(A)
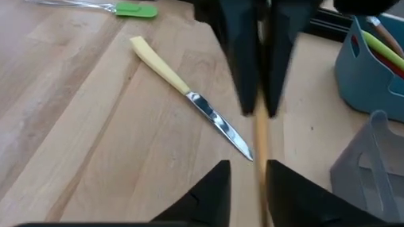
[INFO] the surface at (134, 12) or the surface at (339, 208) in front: the surface at (339, 208)
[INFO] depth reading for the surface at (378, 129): 22.9 cm
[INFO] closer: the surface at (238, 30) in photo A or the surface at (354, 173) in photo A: the surface at (238, 30) in photo A
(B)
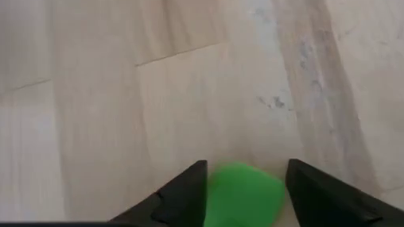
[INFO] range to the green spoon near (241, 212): 9.4 cm
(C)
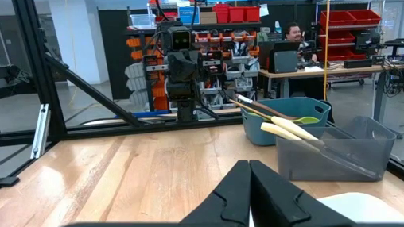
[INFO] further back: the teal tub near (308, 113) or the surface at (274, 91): the surface at (274, 91)
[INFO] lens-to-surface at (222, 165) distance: 52.2 cm
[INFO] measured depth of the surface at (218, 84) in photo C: 240.0 cm
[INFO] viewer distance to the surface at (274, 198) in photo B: 9.2 cm
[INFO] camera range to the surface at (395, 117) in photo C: 309.3 cm
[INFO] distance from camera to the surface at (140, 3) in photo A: 41.9 cm
